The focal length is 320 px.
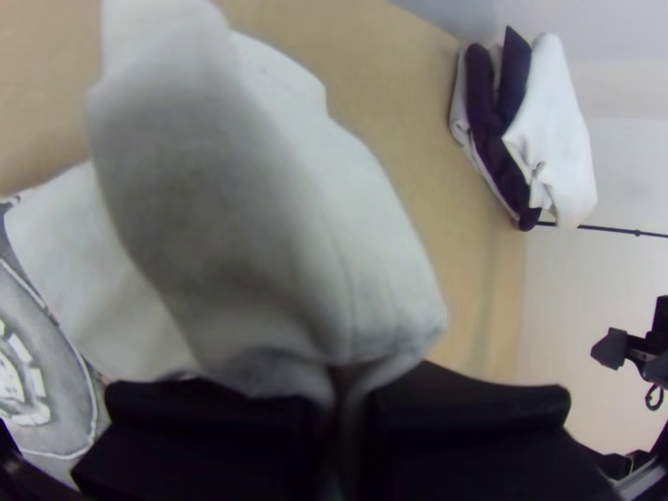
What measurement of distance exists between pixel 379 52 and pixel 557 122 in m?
0.251

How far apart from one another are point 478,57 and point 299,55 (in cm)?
27.6

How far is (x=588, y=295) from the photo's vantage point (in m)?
0.977

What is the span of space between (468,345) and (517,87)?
396 millimetres

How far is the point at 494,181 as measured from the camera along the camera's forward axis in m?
0.445

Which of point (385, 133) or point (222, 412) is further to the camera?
point (385, 133)

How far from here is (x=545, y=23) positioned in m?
0.451

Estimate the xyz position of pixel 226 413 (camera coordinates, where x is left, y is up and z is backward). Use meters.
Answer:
(0.015, -0.023, -0.039)

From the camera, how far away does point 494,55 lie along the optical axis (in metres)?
0.346

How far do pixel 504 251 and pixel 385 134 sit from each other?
37.6 centimetres

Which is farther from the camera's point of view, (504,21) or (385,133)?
(504,21)

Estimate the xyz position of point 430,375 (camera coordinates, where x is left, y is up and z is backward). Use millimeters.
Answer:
(-20, -26, -61)

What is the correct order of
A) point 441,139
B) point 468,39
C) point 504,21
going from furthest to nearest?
1. point 468,39
2. point 504,21
3. point 441,139

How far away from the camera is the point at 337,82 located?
26.3 cm

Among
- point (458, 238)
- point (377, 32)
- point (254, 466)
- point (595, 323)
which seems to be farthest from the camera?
point (595, 323)

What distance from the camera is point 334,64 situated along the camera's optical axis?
0.259 metres

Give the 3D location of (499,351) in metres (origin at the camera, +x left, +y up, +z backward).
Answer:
(-0.355, -0.214, -0.596)

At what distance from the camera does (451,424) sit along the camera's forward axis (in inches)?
1.47

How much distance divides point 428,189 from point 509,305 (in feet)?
1.315

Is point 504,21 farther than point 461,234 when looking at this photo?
Yes

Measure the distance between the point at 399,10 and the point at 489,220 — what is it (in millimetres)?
351

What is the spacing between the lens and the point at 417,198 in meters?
0.349

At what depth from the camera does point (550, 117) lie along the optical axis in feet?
1.027
